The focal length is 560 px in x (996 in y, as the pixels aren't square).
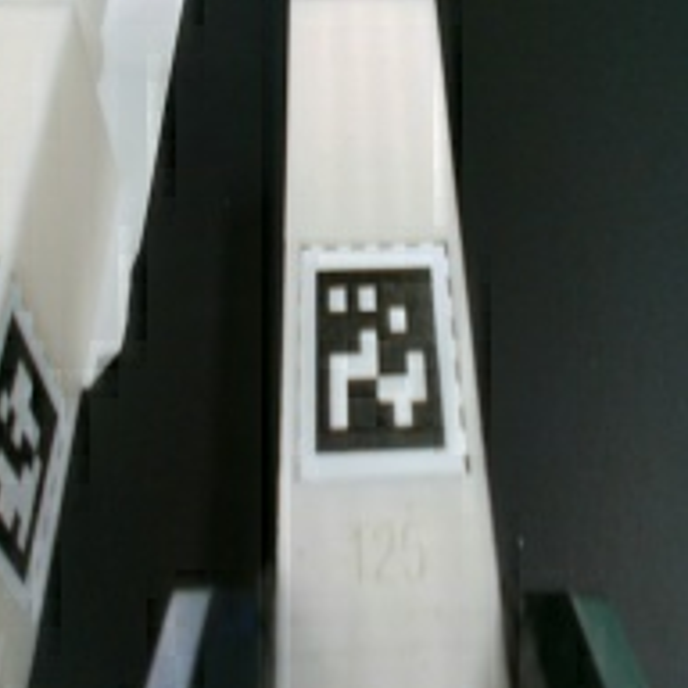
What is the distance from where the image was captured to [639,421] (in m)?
0.120

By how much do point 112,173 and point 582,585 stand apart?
11.6 centimetres

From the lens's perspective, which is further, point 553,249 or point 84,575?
point 553,249

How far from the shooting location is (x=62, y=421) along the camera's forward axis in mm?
115

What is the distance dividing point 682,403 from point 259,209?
9.9cm

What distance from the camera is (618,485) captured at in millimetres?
115

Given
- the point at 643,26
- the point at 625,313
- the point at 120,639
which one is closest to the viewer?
the point at 120,639

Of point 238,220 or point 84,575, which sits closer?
point 84,575

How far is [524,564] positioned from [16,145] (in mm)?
105

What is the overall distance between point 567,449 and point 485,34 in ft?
0.248

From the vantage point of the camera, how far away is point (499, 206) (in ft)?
0.457

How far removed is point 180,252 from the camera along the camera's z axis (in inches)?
5.30

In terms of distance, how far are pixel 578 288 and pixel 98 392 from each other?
10.8 centimetres

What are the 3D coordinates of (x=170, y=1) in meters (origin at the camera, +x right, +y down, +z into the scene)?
(-0.050, -0.056, 0.165)

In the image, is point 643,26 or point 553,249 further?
point 643,26

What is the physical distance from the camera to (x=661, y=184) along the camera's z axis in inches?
5.57

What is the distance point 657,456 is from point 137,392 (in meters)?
0.110

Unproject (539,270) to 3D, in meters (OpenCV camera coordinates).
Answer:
(0.046, -0.010, 0.133)

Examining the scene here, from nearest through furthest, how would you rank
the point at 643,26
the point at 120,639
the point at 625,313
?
the point at 120,639 < the point at 625,313 < the point at 643,26

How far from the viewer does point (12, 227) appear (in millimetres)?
100

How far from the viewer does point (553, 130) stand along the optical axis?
14.8 cm

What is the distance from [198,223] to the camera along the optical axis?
0.138 m

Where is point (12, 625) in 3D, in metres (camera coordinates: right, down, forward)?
(-0.057, 0.027, 0.098)
